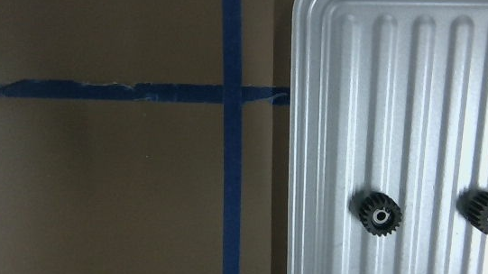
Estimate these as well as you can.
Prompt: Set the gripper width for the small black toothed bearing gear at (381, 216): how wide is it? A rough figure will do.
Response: 2 cm.

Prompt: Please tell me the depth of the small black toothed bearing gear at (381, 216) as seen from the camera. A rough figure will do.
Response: 23 cm.

